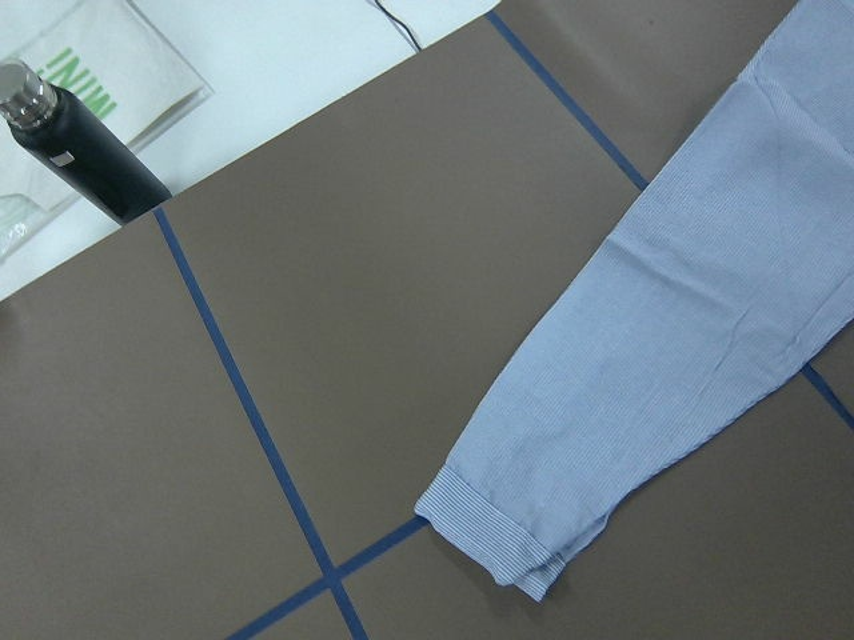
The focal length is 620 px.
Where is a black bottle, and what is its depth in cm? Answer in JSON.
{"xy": [51, 123], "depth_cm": 55.7}
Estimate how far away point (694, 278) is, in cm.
52.2
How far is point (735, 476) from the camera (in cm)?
46.2
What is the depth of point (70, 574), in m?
0.525
